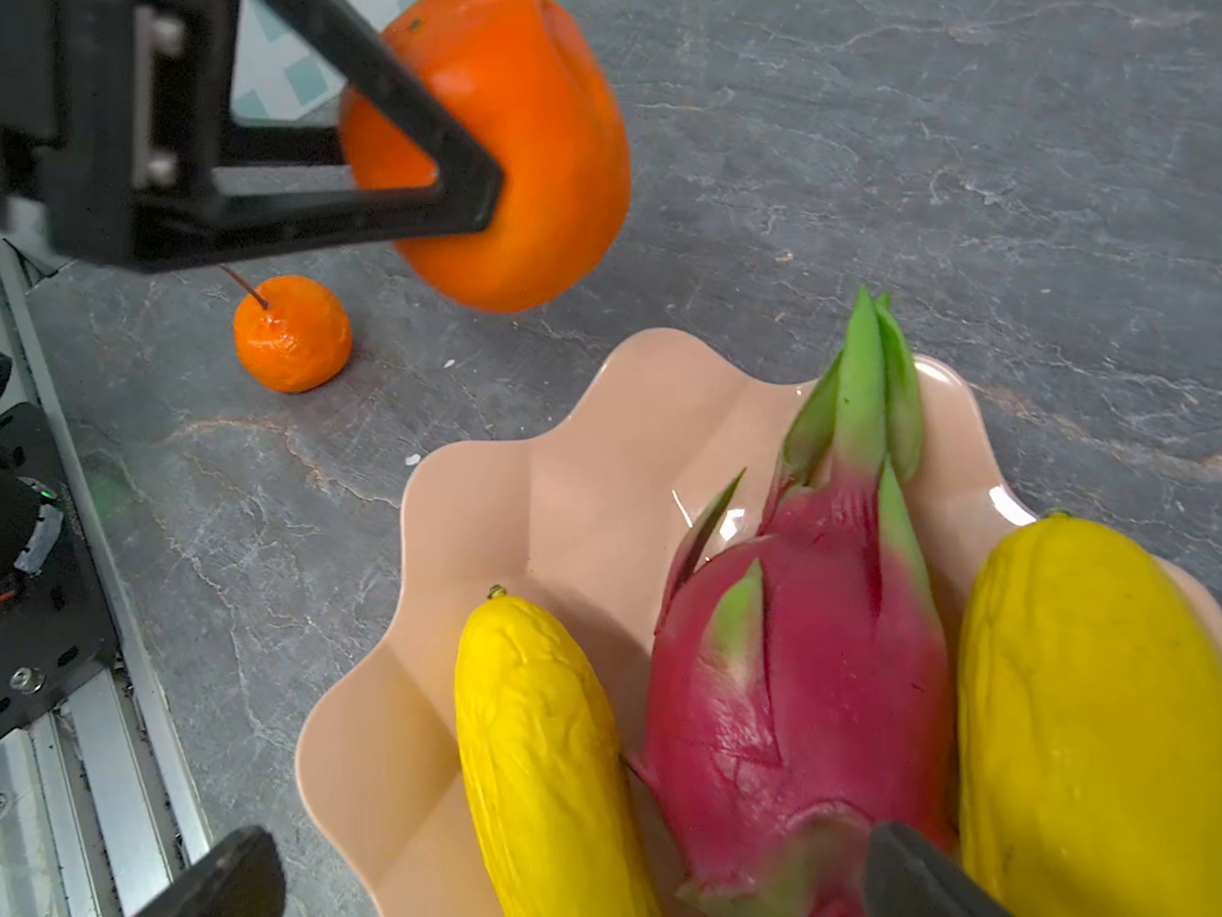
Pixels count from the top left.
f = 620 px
* **the orange at column 296, row 340_width:** 6.0 centimeters.
* **distance camera to the orange at column 296, row 340:** 32.8 centimeters.
* **closer to viewer the dragon fruit at column 799, row 746 vs the fruit bowl at column 560, row 516:** The dragon fruit.
* **the yellow fruit at column 1105, row 781 observed depth:** 12.5 centimeters.
